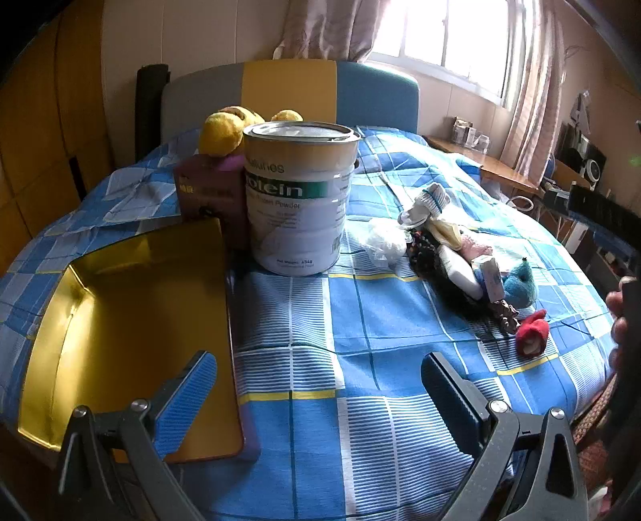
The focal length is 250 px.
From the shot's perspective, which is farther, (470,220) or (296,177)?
(470,220)

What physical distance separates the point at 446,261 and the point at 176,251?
362 millimetres

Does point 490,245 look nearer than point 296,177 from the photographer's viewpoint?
No

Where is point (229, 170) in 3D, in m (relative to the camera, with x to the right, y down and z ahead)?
(-0.103, -0.126, 0.253)

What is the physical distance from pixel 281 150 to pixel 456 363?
263 mm

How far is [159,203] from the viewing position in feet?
1.407

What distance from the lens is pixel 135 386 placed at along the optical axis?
0.583 ft

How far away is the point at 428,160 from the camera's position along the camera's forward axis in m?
0.585

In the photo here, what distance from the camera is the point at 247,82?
0.708m

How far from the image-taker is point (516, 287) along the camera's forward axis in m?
0.258

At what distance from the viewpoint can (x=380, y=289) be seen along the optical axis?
29.1cm

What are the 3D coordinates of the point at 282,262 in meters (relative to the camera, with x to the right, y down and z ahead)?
(-0.042, -0.020, 0.286)

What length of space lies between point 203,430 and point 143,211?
0.458 m

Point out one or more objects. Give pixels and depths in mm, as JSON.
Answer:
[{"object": "open gold tray", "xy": [119, 320], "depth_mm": 227}, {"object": "tall protein tin", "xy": [298, 200], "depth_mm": 228}]

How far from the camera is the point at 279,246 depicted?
271 mm

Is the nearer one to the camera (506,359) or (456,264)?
(506,359)

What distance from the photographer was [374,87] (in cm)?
76.2

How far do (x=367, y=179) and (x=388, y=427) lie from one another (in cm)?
53.4
